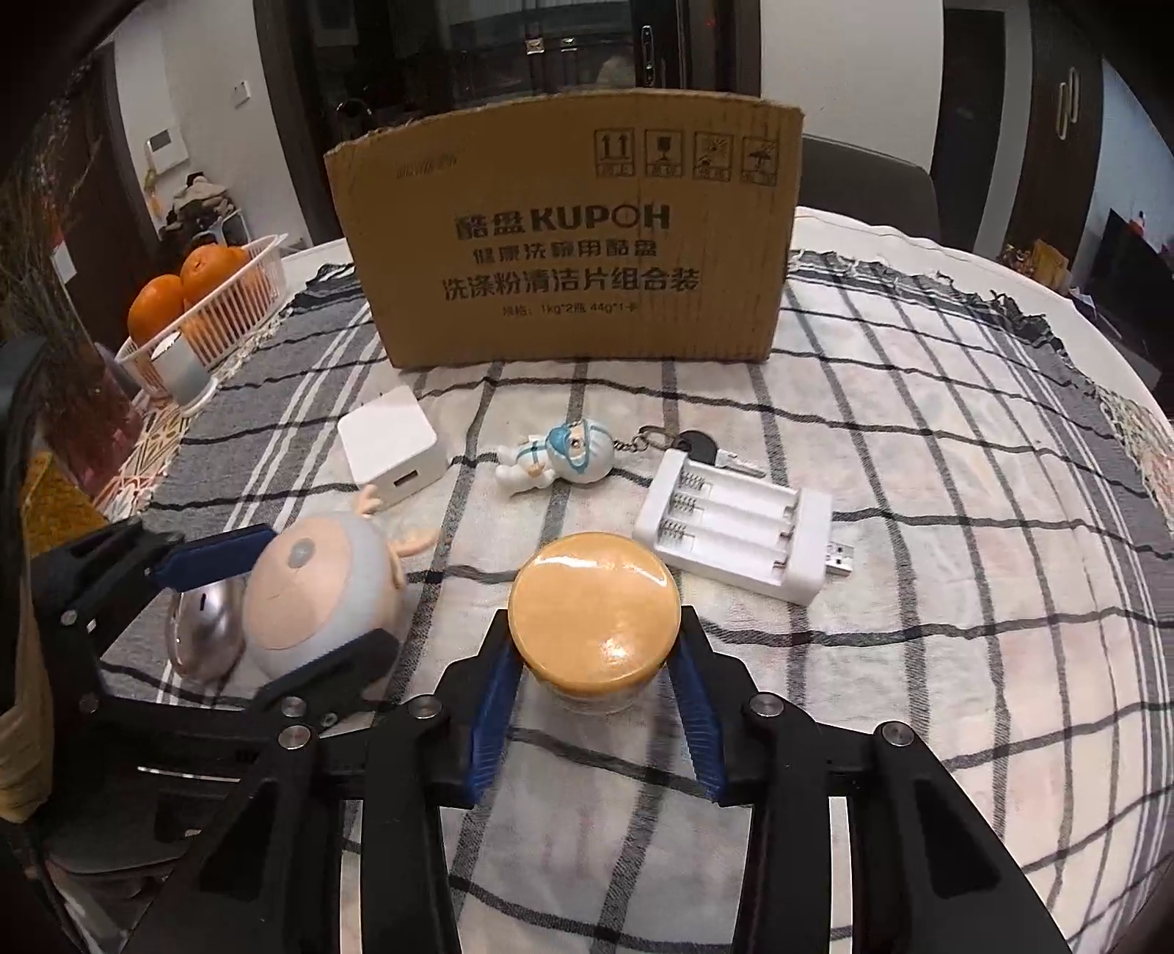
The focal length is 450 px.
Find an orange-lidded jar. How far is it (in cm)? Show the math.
Location: (595, 617)
Opposite edges: (534, 555), (655, 676)
Size in the image = sqrt((655 - 534)^2 + (676 - 555)^2) = 171 px
Real size ≈ 4.0 cm
Distance = focal length * real size / size in the image = 450 * 4.0 / 171 = 10.5 cm
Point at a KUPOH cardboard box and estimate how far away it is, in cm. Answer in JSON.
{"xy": [573, 250], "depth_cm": 19.4}
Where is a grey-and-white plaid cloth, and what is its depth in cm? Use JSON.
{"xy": [954, 514], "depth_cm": 17.4}
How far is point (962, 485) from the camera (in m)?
0.184
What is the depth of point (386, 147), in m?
0.145
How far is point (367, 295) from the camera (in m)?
0.216
